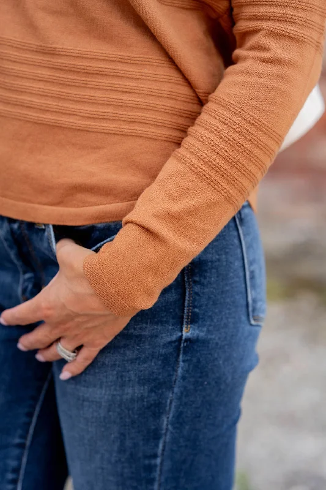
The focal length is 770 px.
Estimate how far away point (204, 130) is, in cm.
81.4
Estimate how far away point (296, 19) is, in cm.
79.8
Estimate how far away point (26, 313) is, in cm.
91.9
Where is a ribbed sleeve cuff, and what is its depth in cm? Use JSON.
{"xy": [106, 288], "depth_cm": 81.1}
